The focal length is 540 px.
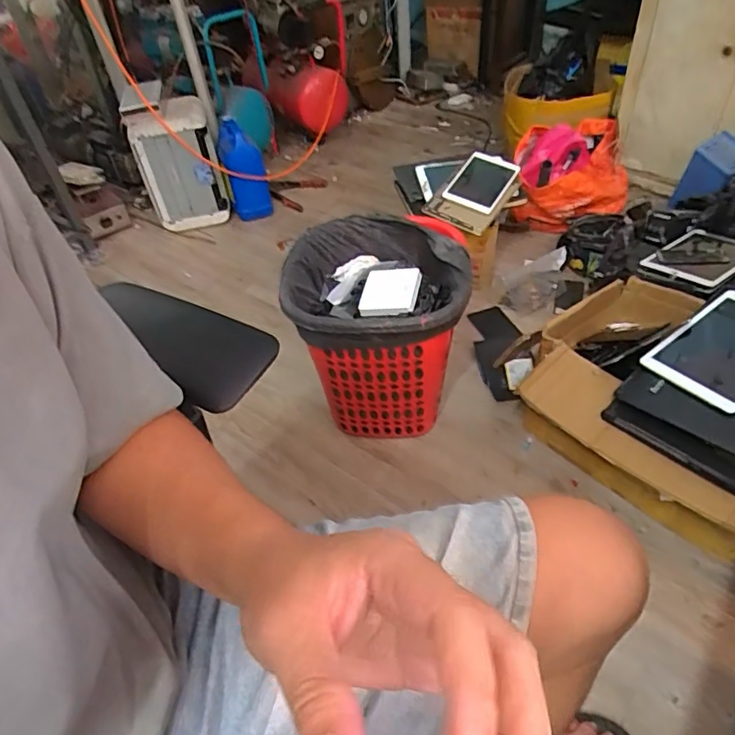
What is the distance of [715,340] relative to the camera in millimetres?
918

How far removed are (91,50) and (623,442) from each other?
8.023 feet

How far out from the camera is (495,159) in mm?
1429

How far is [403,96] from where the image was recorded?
239.1cm

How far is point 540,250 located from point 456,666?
61.36 inches

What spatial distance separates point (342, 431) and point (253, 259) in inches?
29.16

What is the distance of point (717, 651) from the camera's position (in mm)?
822

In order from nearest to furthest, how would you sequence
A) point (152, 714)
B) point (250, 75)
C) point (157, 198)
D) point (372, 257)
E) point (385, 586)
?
point (385, 586), point (152, 714), point (372, 257), point (157, 198), point (250, 75)

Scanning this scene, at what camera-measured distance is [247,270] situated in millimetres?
1655

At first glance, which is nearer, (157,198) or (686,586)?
(686,586)

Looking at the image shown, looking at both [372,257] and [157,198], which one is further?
[157,198]

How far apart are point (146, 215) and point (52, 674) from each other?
189.0 centimetres

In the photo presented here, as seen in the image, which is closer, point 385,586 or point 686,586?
point 385,586

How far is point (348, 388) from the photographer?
1.027 meters

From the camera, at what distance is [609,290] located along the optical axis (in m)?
1.111

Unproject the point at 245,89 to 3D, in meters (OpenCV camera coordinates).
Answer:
(-0.463, -1.059, 2.066)

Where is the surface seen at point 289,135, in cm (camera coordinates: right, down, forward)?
(-31.8, -94.1, 220.8)

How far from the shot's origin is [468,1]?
2.369 metres

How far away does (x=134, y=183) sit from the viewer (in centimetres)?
200.6

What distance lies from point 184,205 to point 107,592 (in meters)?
1.647

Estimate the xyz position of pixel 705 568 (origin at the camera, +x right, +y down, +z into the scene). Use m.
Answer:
(0.555, 0.330, 0.894)

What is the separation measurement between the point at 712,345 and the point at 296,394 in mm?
833

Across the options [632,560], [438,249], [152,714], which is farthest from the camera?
[438,249]
